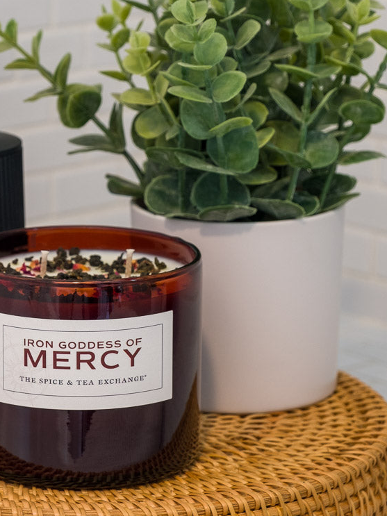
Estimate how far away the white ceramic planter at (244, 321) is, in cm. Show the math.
Edge pixels: (131, 223), (343, 223)
True size ≈ 9.8 cm
Apparent size = 343 - 131 = 212 px
Focal length ≈ 3060 px
Depth = focal length * true size / apparent size = 3060 * 9.8 / 212 = 141.5 cm
